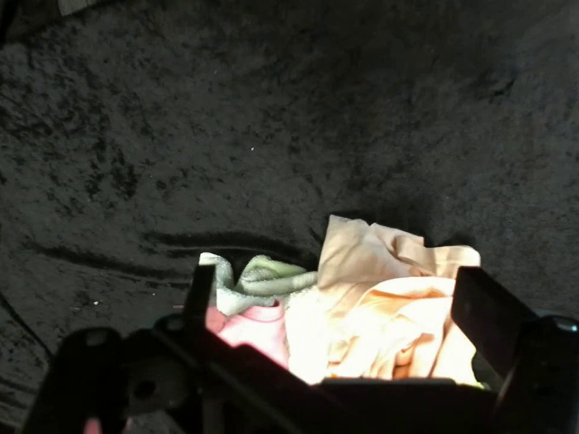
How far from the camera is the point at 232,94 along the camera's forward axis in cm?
41.7

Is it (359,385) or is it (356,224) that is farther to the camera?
(356,224)

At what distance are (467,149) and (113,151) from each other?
0.352m

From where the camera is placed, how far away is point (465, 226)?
1.582ft

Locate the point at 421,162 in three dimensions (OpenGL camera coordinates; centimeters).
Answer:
(13.0, 5.4, -45.0)

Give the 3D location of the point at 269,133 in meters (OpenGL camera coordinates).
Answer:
(-0.021, 0.082, -0.434)

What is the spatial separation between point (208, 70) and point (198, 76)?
12mm

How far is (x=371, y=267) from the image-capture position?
467 mm

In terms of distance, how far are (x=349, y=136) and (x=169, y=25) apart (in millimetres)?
196

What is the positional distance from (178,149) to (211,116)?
4.9 centimetres

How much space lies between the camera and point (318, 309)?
0.473m

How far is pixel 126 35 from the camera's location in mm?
392

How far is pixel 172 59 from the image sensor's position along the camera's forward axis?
0.402 meters

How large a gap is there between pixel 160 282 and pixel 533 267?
0.419m

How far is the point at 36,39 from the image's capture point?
39.2cm

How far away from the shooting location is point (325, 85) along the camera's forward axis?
41.4 cm

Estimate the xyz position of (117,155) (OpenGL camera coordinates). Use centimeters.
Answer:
(-17.8, 6.4, -44.3)

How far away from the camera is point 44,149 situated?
439mm

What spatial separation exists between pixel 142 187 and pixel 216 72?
0.476ft

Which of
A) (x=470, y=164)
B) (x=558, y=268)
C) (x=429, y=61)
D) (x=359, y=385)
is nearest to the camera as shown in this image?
(x=359, y=385)

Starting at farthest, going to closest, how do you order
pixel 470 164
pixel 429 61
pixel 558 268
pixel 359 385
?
1. pixel 558 268
2. pixel 470 164
3. pixel 429 61
4. pixel 359 385

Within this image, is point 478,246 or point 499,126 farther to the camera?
point 478,246
